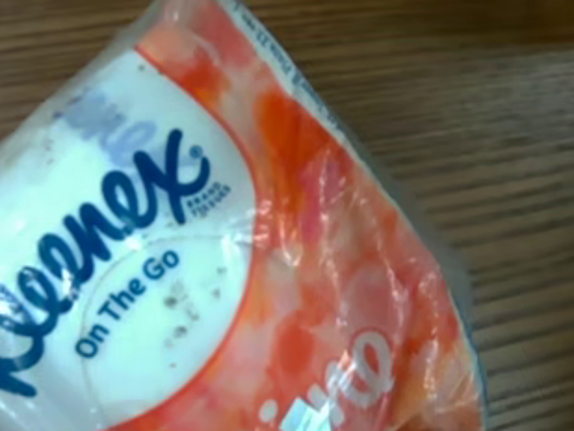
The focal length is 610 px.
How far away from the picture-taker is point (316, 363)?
6.8 cm

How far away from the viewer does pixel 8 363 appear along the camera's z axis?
64 millimetres

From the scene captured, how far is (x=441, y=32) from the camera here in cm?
15.4

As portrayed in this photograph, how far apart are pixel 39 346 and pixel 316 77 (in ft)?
0.33

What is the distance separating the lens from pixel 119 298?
6.5 centimetres

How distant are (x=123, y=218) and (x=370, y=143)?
3.90 inches

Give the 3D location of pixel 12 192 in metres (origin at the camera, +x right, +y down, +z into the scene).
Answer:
(-0.030, -0.002, 0.065)

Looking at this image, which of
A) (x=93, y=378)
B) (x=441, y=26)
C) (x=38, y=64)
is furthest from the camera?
(x=441, y=26)

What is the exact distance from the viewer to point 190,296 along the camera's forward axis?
66 millimetres

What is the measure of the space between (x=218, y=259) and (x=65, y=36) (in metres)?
0.09

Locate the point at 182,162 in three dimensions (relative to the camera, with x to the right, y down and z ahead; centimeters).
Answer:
(-1.2, -0.6, 6.8)

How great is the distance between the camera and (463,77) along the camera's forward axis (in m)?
0.16

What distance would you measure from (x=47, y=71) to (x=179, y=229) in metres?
0.08

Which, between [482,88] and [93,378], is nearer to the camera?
[93,378]

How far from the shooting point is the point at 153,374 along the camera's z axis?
0.214ft

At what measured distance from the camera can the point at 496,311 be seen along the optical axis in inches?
7.00

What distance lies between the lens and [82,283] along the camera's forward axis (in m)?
0.07

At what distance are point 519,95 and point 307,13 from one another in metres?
0.06

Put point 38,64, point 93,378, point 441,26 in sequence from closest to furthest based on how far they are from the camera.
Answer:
1. point 93,378
2. point 38,64
3. point 441,26

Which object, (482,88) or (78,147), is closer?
(78,147)

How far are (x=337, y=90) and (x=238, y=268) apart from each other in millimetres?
92

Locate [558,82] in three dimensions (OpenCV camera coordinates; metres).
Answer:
(0.073, -0.036, 0.166)
